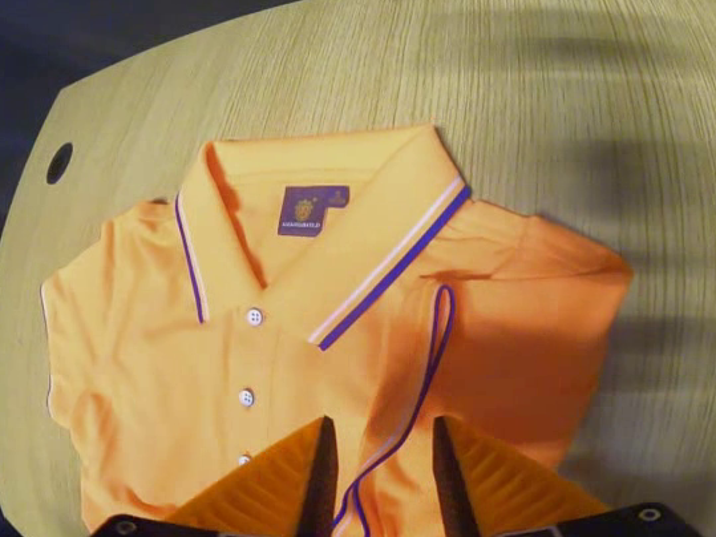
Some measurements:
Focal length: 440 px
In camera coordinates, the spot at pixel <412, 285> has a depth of 7.5 inches.
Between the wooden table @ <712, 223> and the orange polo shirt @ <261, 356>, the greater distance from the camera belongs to the orange polo shirt.
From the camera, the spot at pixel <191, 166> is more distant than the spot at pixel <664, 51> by 3.6 inches.
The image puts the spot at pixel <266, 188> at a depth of 9.4 inches.
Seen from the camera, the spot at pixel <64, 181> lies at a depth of 14.6 inches.
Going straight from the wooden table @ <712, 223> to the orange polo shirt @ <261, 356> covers 8.9 inches.
